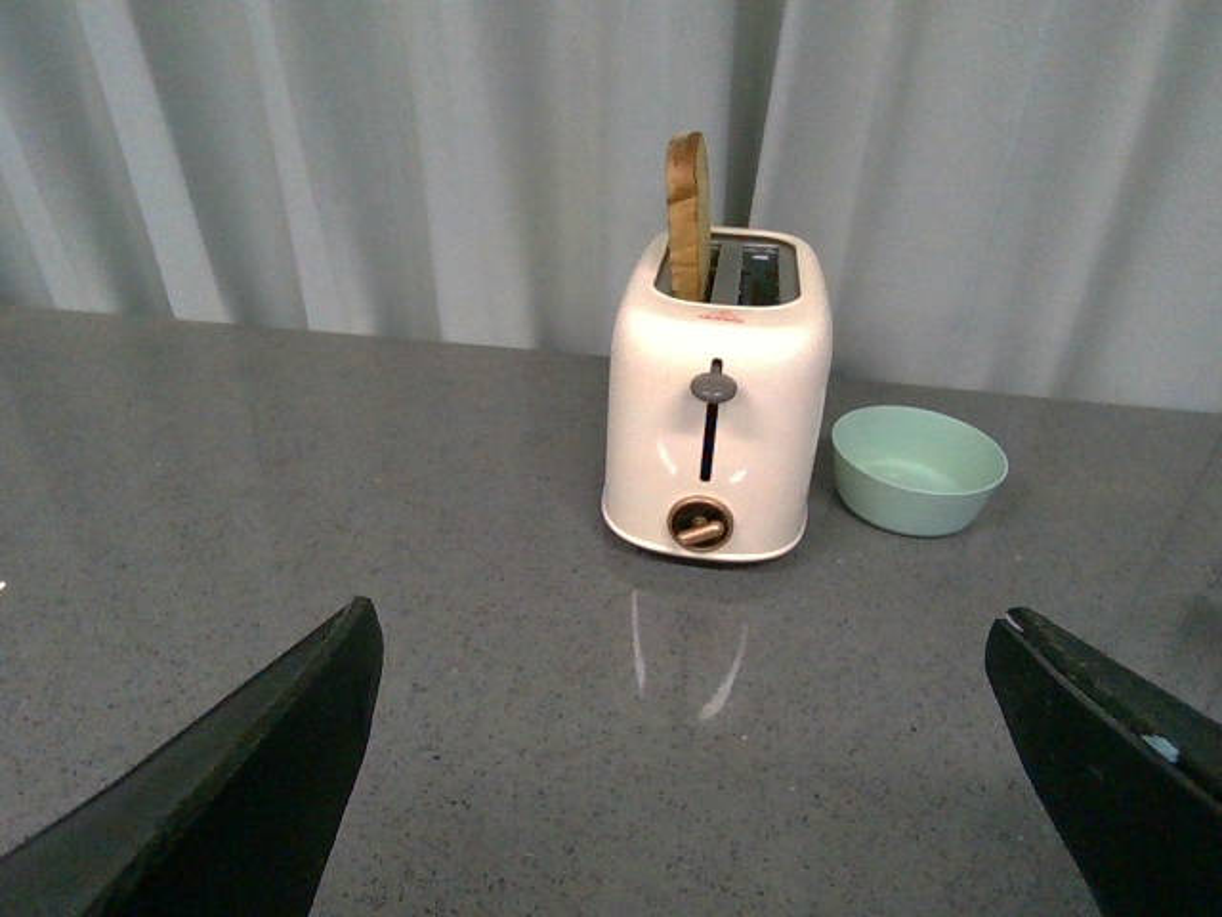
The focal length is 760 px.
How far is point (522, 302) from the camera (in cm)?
75.3
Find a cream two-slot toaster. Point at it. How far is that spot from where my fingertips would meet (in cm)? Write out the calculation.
Where the fingertips would meet: at (676, 629), depth ≈ 10.2 cm
Cream two-slot toaster: at (718, 381), depth ≈ 39.0 cm
Forward = object depth - fingertip depth = 39.0 - 10.2 = 28.8 cm
Right of the fingertips ≈ 4.7 cm
Down from the fingertips ≈ -6.6 cm
Total distance = √(forward² + right² + down²) = √(28.8² + 4.7² + (-6.6)²) = 29.9 cm
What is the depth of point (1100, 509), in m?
0.552
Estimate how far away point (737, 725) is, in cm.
38.2
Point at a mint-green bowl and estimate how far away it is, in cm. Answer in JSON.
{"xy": [919, 472], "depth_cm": 58.2}
